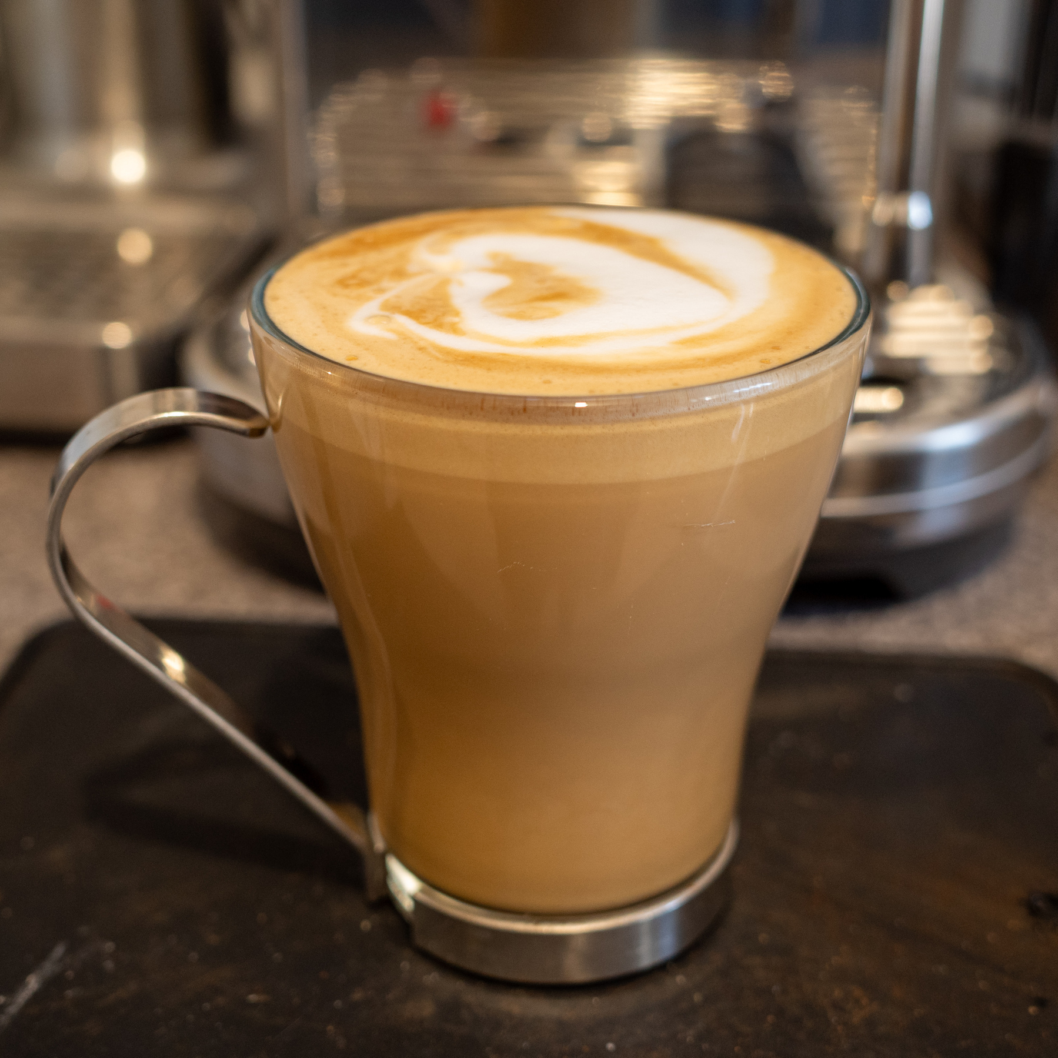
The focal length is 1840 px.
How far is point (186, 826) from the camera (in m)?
0.302
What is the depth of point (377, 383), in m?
0.229
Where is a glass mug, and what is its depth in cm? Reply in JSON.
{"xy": [531, 628], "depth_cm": 24.2}
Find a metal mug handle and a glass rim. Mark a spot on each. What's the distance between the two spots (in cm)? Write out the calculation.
Metal mug handle: pixel (149, 642), depth ≈ 27.0 cm
Glass rim: pixel (580, 401), depth ≈ 22.3 cm
Difference across the image ≈ 7.0 cm
Depth difference = 27.0 - 22.3 = 4.7 cm
Distance = √(difference across the image² + depth difference²) = √(7.0² + 4.7²) = 8.4 cm
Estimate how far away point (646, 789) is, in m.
0.266
